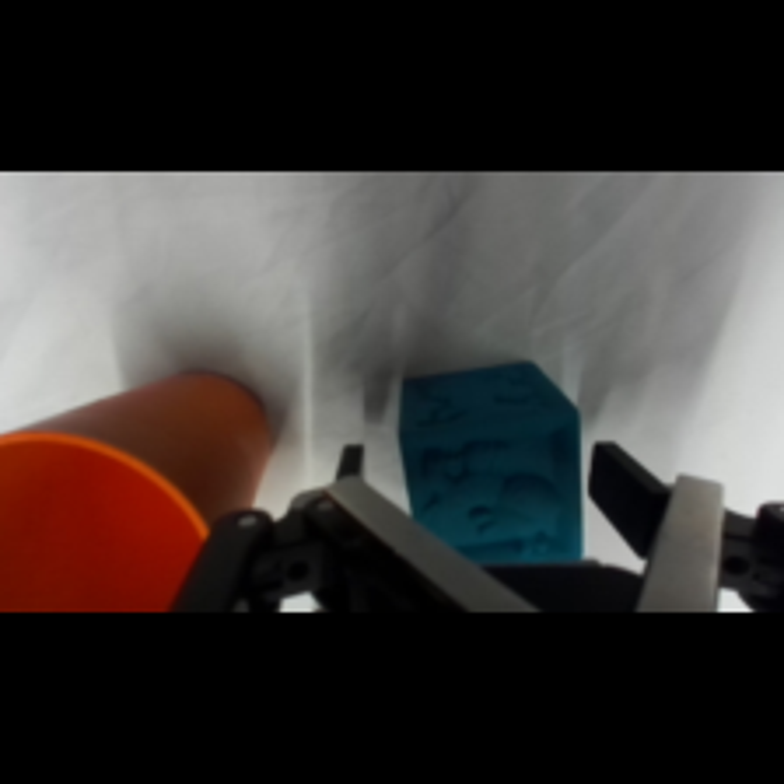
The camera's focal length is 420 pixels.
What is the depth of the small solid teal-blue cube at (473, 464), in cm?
12.7
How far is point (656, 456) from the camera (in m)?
0.183
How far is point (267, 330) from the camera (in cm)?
17.2
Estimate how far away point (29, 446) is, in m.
0.128
